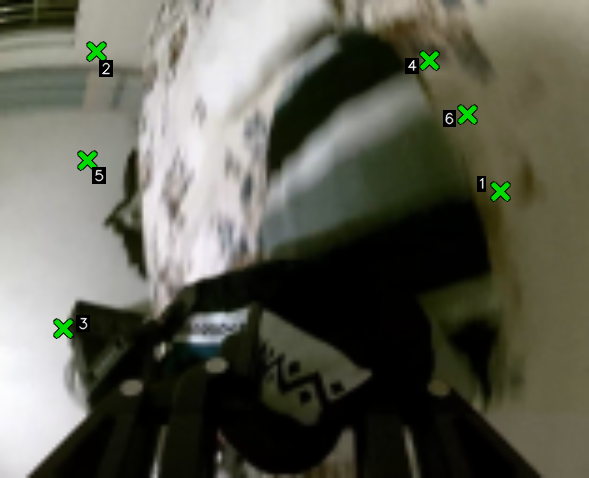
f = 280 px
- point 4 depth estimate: 198 mm.
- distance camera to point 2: 1229 mm.
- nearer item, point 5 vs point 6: Point 6.
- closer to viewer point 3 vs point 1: Point 1.
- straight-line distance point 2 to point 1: 2242 mm.
